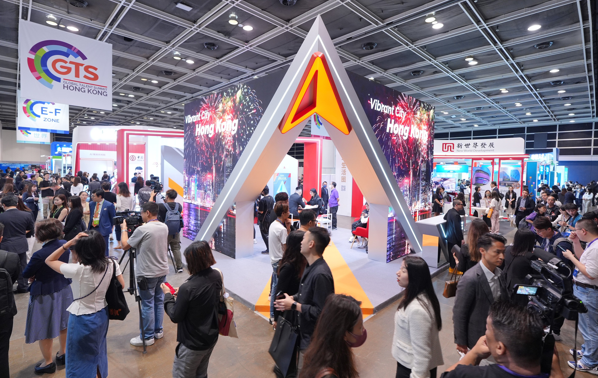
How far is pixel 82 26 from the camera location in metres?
7.14

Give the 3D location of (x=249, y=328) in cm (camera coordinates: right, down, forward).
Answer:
(-57, 163, 365)

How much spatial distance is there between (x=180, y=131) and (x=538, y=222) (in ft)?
38.8

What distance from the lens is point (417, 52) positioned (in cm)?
850

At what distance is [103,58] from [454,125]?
21.5 meters

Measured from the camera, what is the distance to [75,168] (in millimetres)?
15442

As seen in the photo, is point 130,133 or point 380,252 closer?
point 380,252

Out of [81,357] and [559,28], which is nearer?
[81,357]

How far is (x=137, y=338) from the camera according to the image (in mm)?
3330

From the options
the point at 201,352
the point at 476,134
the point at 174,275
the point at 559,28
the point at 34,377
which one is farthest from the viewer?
the point at 476,134

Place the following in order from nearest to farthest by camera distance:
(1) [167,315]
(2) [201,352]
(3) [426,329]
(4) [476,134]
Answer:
(3) [426,329]
(2) [201,352]
(1) [167,315]
(4) [476,134]

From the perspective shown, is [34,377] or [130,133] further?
[130,133]

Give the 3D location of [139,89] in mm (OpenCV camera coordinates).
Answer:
(-6623, -4122, 13014)

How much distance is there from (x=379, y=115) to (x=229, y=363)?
15.1ft

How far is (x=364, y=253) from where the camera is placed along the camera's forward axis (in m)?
6.77

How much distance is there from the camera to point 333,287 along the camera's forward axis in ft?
6.95

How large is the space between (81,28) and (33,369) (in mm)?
7399

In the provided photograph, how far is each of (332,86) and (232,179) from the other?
2.45 meters

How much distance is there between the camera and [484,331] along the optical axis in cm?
207

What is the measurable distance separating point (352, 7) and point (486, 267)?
5.75m

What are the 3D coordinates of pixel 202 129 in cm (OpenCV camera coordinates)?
(-221, -136, 713)

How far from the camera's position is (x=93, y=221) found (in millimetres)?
5718

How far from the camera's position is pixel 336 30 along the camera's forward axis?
7.28m
